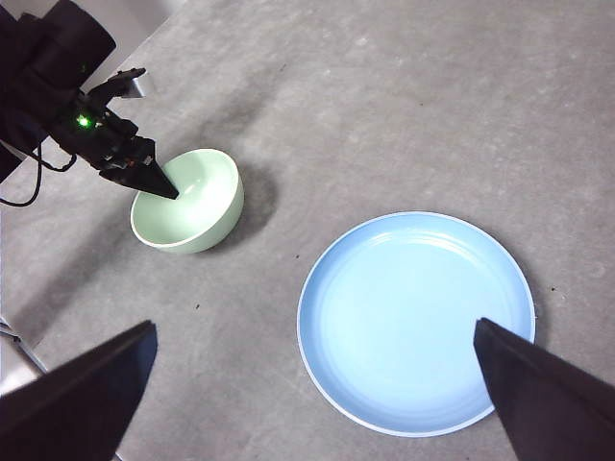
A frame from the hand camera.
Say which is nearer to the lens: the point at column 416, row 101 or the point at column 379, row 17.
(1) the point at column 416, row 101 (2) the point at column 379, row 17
1
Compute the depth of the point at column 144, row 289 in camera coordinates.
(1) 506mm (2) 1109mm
1
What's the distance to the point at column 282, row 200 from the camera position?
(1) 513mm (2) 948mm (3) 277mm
1
